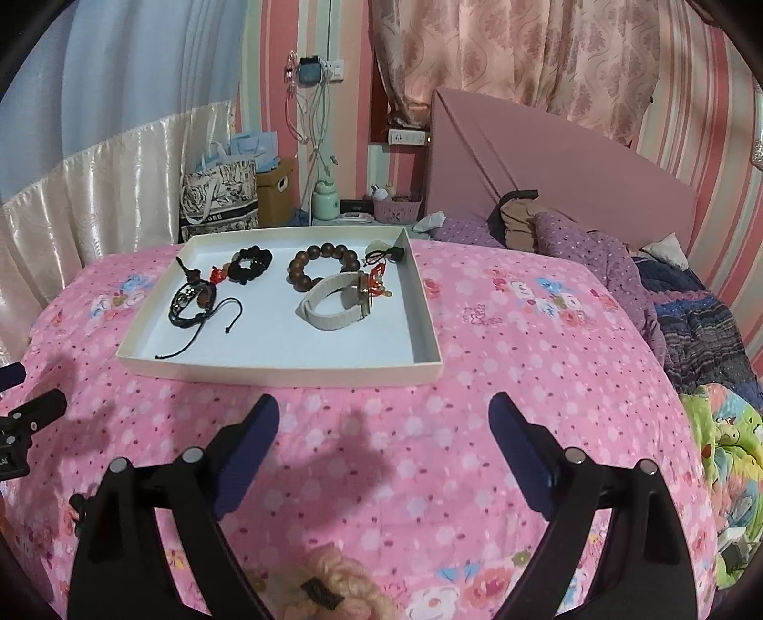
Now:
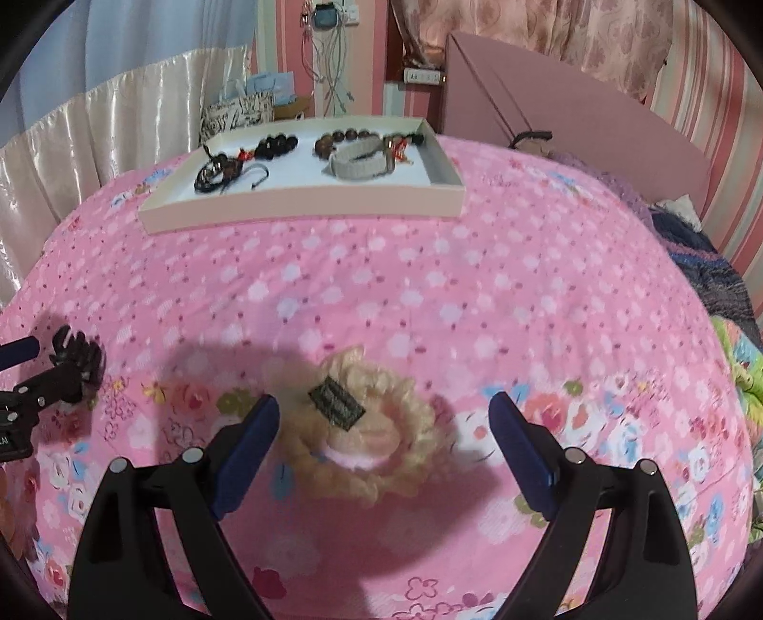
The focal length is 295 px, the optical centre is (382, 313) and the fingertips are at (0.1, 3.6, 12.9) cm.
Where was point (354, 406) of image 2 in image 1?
[335, 596]
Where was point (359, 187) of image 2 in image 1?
[333, 368]
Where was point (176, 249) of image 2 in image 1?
[161, 405]
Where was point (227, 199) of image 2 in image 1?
[202, 367]
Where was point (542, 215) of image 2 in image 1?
[522, 363]
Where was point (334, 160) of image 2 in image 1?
[307, 306]
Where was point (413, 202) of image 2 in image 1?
[388, 377]
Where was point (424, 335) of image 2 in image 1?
[392, 529]
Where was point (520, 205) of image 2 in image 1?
[501, 352]
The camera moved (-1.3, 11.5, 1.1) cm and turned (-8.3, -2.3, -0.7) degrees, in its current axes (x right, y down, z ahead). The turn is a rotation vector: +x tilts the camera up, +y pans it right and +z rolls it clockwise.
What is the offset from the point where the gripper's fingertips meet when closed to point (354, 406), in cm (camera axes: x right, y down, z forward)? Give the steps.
Match in image 1: (335, 596)
Lens distortion: too large to triangulate
Estimated depth ≈ 12.9 cm
Right of the camera ≈ -1.3 cm
Down from the camera ≈ 4.3 cm
From the fingertips = (right, down, depth) - fingertips = (-1.3, 4.3, 12.9) - (0.1, 3.6, 12.9) = (-1.4, 0.7, 0.0) cm
Between the fingers? yes
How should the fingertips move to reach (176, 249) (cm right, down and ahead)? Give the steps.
Match in image 1: (161, 405)
Lens distortion: too large to triangulate
Estimated depth ≈ 22.4 cm
Right of the camera ≈ -19.4 cm
Down from the camera ≈ -6.0 cm
From the fingertips = (right, down, depth) - fingertips = (-19.4, -6.0, 22.4) - (0.1, 3.6, 12.9) = (-19.5, -9.6, 9.5) cm
Between the fingers? no
